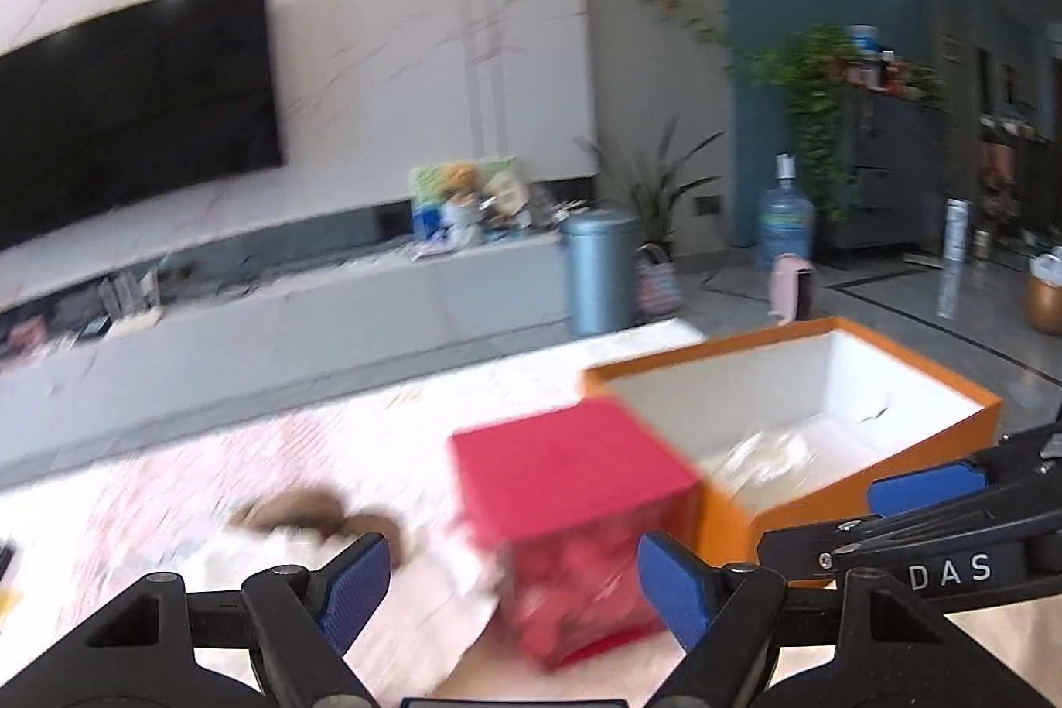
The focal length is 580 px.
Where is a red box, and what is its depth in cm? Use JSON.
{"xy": [560, 494], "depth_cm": 30.3}
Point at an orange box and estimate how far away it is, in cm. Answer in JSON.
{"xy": [874, 409], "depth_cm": 48.8}
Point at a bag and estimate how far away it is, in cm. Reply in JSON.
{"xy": [659, 294], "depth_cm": 202.6}
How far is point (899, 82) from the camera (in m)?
2.335
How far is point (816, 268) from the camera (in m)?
2.508
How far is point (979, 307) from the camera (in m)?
2.011
